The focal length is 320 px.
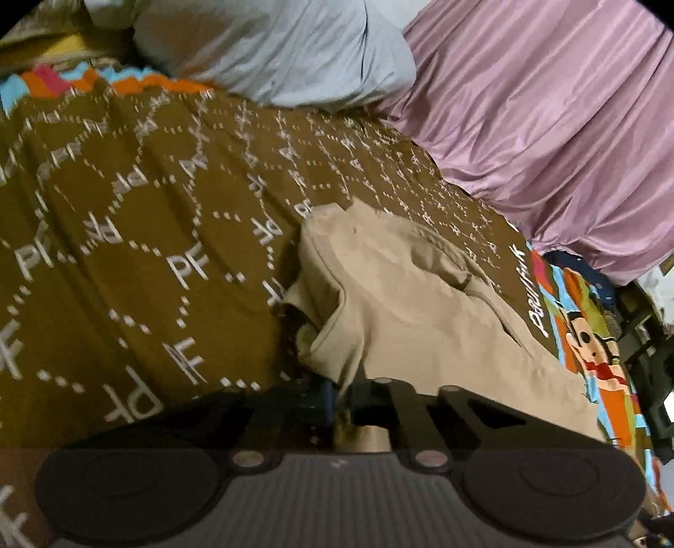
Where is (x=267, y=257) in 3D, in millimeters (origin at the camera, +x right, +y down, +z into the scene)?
(-57, -29, 243)

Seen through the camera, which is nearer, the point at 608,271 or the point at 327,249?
the point at 327,249

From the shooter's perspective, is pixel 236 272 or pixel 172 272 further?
pixel 236 272

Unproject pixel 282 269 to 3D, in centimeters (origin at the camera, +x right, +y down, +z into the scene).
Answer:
(-4.6, -1.9, 24.5)

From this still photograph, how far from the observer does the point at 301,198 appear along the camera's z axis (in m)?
0.34

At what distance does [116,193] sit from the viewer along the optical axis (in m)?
0.19

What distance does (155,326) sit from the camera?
0.492ft

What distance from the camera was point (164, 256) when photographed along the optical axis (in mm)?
185

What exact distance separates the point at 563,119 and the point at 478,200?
22.02 inches

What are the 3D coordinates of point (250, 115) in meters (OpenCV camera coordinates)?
(-0.148, -0.296, 0.446)

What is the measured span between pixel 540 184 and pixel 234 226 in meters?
1.33

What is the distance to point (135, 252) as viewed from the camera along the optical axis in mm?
170

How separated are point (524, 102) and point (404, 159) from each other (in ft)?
1.95

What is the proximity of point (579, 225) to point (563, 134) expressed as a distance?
0.47 meters

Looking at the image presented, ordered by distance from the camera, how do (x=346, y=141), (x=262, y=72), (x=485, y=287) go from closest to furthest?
(x=485, y=287)
(x=262, y=72)
(x=346, y=141)

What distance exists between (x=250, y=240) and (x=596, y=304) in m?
1.25

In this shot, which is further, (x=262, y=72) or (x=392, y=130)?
(x=392, y=130)

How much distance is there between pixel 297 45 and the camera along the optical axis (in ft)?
1.51

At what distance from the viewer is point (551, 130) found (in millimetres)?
889

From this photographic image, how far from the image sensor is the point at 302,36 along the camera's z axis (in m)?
0.45

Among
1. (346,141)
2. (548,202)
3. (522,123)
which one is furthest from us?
(548,202)

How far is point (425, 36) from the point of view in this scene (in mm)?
915

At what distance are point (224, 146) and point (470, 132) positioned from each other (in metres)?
0.96
